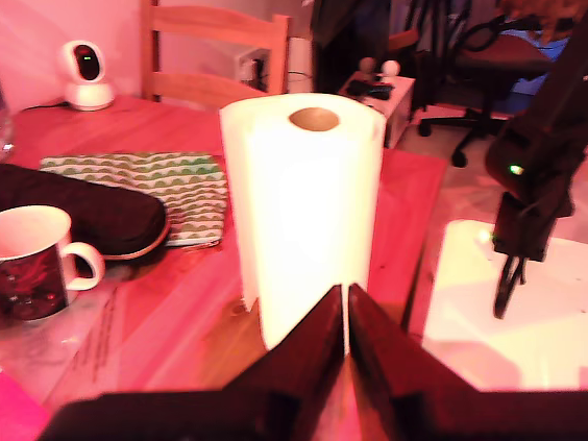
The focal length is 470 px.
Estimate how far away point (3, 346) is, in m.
0.414
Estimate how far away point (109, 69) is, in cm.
97.2
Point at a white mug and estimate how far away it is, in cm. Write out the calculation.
Pixel: (35, 282)
Endpoints: (46, 206), (46, 315)
Size in the image = 315 - 206 = 109 px
Physical size ≈ 10.3 cm
Distance from the camera = focal length × physical size / size in the image = 470 × 10.3 / 109 = 44.4 cm
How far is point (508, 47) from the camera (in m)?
2.451
